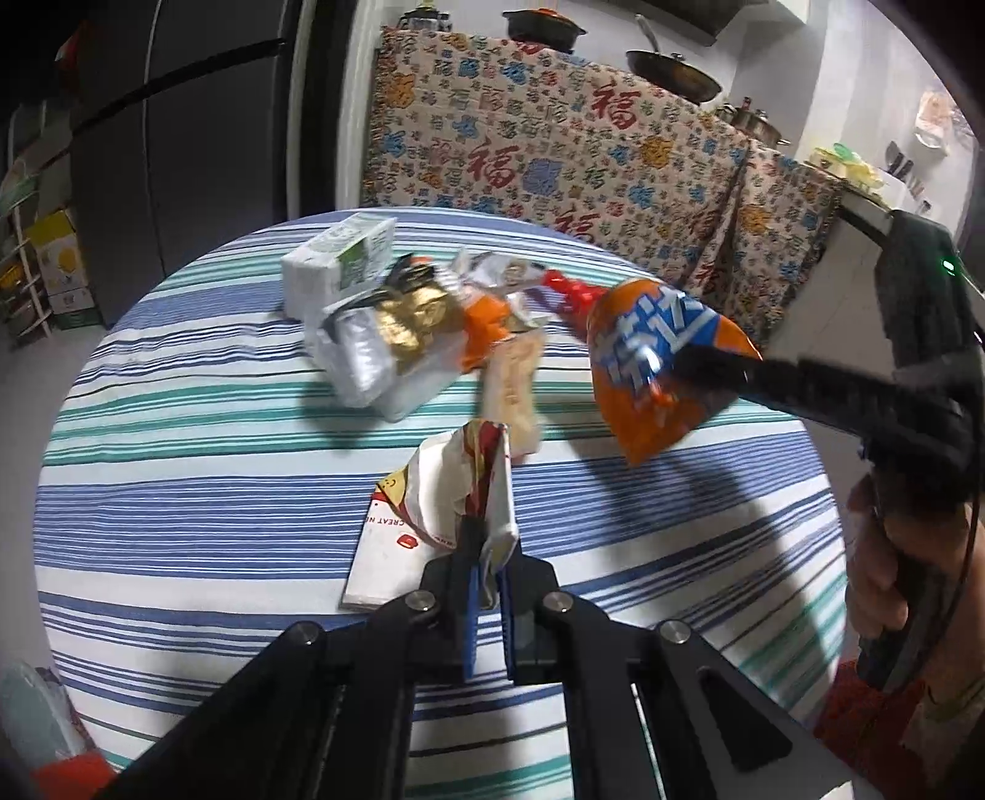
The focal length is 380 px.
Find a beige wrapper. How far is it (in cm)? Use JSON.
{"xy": [514, 388], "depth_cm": 19.3}
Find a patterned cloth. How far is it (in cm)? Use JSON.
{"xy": [554, 142], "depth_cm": 67.6}
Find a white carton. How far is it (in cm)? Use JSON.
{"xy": [339, 262], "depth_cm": 21.5}
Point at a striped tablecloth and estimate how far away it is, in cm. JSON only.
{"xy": [185, 511], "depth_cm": 13.1}
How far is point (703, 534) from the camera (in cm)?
18.1
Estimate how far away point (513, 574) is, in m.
0.088
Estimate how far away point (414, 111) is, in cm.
60.3
